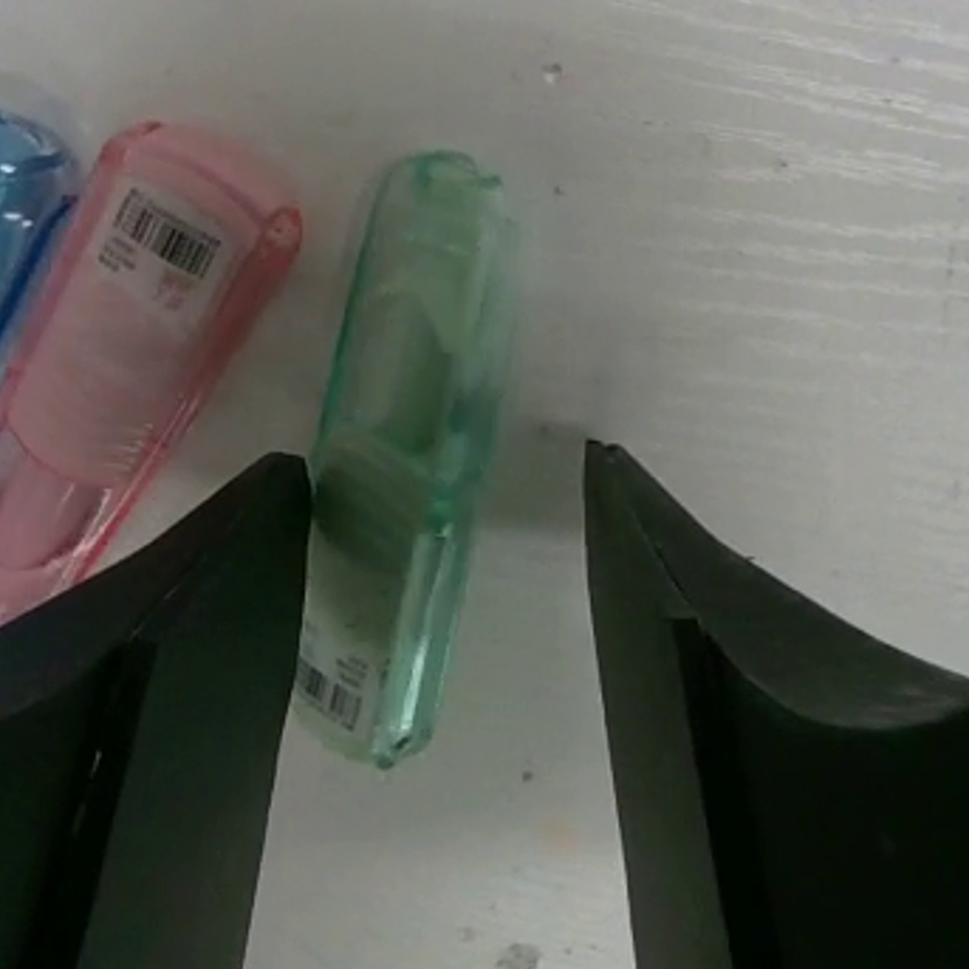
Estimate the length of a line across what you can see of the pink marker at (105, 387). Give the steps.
Real size ~ 2.4 cm
Edge pixels: (21, 345), (185, 427)
Size in the image = sqrt((185 - 21)**2 + (427 - 345)**2) = 183 px
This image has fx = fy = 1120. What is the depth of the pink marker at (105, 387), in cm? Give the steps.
Distance = focal length * real size / size in the image = 1120 * 2.4 / 183 = 14.7 cm
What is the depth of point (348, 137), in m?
0.144
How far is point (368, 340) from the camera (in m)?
0.141
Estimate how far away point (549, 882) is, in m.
0.184
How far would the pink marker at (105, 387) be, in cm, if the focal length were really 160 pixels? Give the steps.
Distance = focal length * real size / size in the image = 160 * 2.4 / 183 = 2.1 cm
